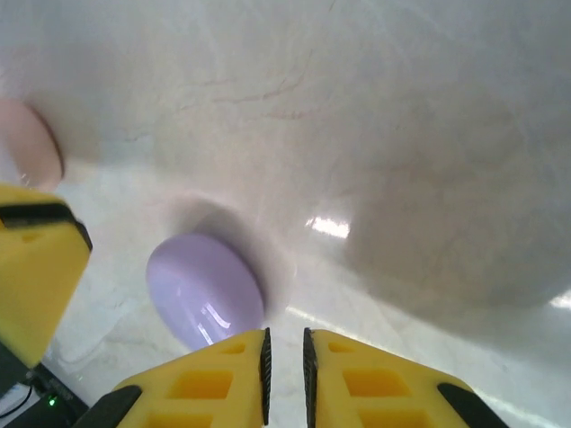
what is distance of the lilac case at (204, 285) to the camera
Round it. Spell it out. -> Five inches.
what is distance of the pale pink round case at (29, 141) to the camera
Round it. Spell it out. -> Six inches.
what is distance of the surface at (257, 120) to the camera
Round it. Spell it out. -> Four inches.
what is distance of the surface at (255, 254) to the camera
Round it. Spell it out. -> Five inches.
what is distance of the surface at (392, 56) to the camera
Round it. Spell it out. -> Three inches.
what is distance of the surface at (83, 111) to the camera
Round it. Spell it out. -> Six inches.
